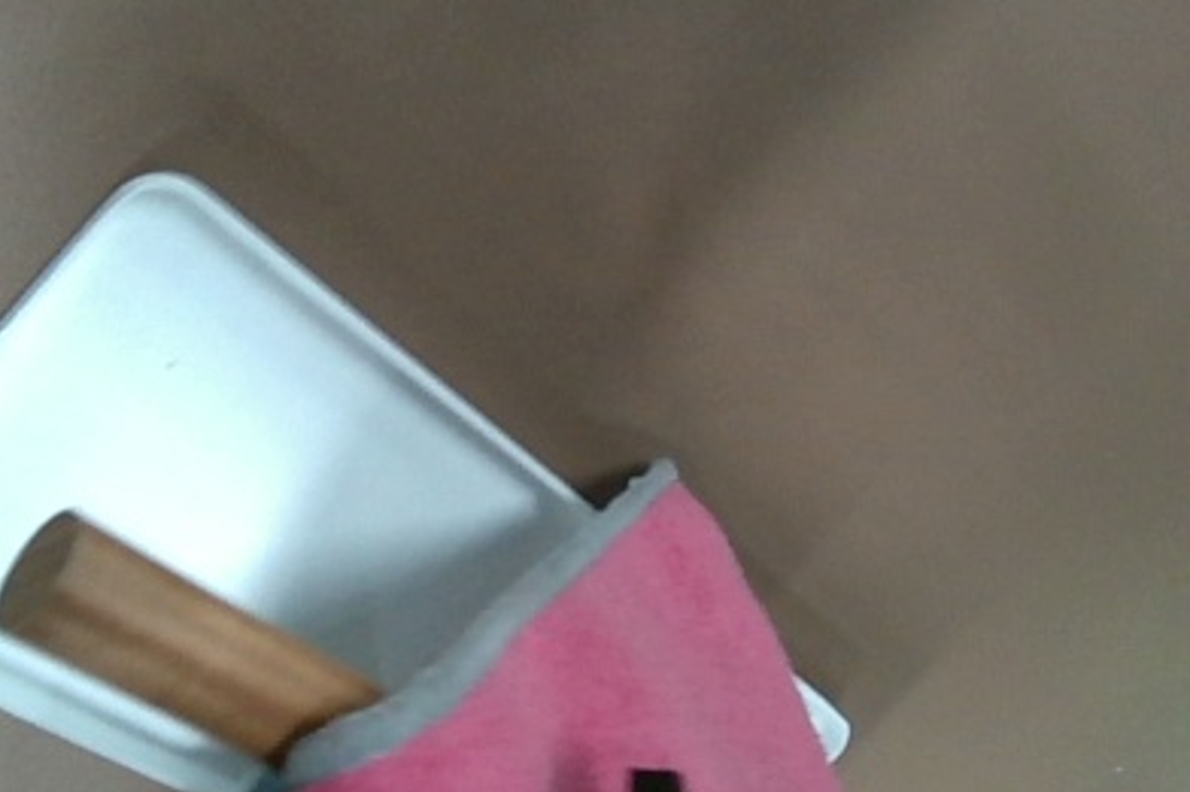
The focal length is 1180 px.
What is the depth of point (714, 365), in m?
0.263
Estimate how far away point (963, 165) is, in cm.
26.1
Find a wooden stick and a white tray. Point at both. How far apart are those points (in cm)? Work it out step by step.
Wooden stick: at (86, 596), depth: about 11.7 cm
White tray: at (180, 386), depth: about 22.0 cm
Difference across the image: about 3.3 cm
Depth difference = 22.0 - 11.7 = 10.3 cm
Straight-line distance = sqrt(difference across the image^2 + depth difference^2) = sqrt(3.3^2 + 10.3^2) = 10.8 cm
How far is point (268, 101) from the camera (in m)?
0.205
